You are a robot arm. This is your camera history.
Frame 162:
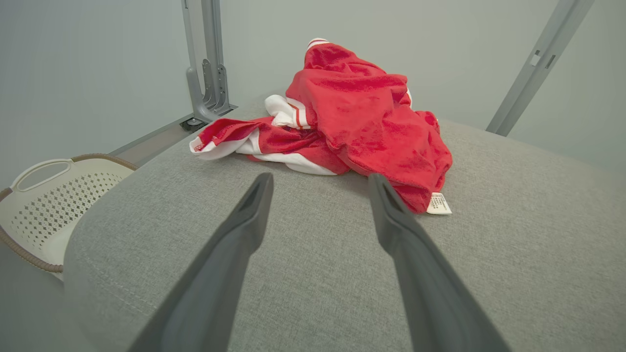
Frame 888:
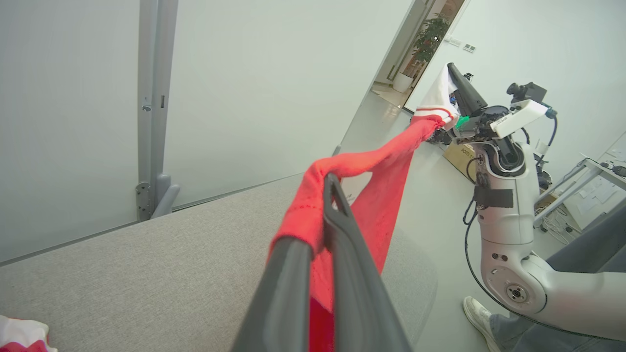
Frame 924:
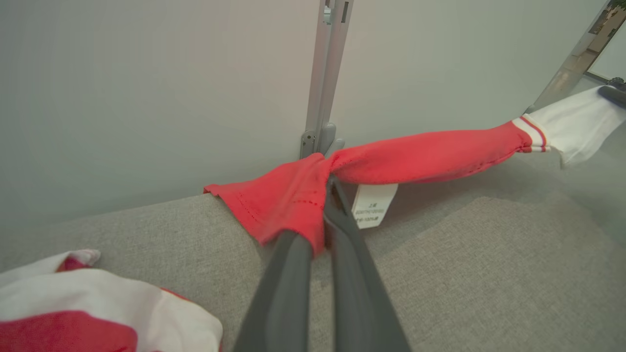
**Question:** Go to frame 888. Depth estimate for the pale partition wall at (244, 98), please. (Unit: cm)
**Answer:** 78.8

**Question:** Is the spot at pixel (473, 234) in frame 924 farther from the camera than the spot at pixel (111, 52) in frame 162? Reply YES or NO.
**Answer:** NO

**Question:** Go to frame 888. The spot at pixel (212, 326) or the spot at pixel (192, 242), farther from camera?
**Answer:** spot at pixel (192, 242)

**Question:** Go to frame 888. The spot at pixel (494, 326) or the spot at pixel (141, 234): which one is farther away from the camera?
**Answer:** spot at pixel (494, 326)

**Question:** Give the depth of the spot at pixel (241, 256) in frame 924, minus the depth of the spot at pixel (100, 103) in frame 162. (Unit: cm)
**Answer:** -40.1

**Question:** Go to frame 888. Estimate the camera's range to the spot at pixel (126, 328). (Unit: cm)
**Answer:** 31.5

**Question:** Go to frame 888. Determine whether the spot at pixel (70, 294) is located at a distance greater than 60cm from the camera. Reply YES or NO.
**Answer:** NO

